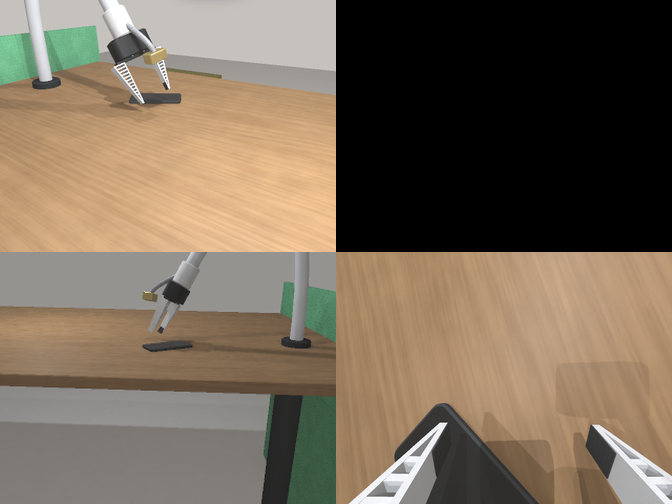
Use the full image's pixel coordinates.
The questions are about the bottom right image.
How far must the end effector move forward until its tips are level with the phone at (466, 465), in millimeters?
17 mm
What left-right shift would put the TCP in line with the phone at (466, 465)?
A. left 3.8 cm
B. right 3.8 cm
A
